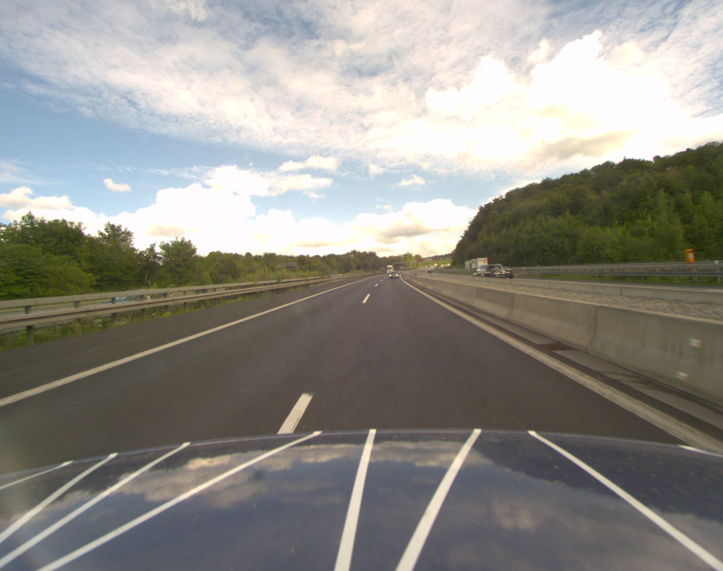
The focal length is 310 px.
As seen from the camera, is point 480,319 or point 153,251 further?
point 153,251

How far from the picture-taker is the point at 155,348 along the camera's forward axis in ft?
25.4

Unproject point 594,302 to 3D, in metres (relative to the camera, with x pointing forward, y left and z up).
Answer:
(7.84, -6.06, -0.45)

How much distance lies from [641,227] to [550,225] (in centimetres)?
1854

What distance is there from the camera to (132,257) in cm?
3937

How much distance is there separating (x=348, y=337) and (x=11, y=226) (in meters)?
47.4

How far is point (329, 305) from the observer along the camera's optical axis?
1590 centimetres

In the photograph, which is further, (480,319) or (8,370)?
(480,319)

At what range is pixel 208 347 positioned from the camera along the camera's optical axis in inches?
298

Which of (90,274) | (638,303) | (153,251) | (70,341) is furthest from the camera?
(153,251)

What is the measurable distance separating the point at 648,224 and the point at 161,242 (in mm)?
90765

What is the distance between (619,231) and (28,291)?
92069 mm

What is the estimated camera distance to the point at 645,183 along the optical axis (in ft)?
226

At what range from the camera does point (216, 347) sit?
7513mm

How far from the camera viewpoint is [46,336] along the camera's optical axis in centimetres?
892

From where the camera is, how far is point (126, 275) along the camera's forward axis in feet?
128

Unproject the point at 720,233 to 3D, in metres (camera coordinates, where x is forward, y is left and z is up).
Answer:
(55.67, -68.07, 9.78)

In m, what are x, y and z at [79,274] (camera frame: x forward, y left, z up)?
(31.51, 27.56, 1.09)

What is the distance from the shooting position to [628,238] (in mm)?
56498

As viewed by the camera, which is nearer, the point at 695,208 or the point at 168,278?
the point at 168,278

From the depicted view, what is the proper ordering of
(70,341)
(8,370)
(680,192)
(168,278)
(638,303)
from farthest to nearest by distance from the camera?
(680,192) > (168,278) > (70,341) > (638,303) > (8,370)

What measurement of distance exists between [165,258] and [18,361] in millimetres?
47691

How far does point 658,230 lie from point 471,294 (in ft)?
225
